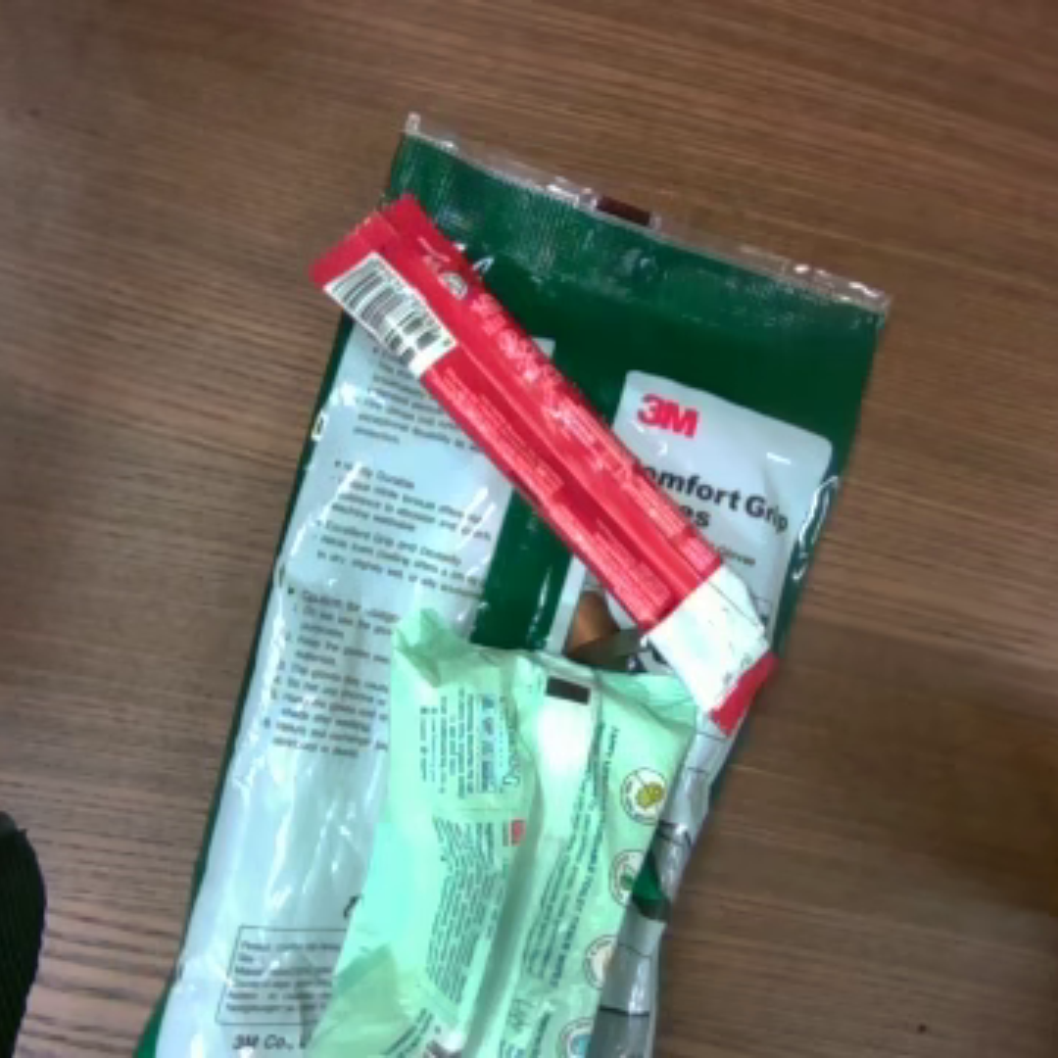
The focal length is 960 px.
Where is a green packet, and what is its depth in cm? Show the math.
Position in the image: (536, 739)
Opposite edges: (378, 835), (631, 887)
Span in the image = √((631 − 378)² + (887 − 835)²) = 258 px
True span ≈ 5.9 cm
Distance = focal length × true span / span in the image = 960 × 5.9 / 258 = 22.0 cm
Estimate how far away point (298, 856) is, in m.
0.228
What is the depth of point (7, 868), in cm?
8.2
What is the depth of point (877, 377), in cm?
27.3
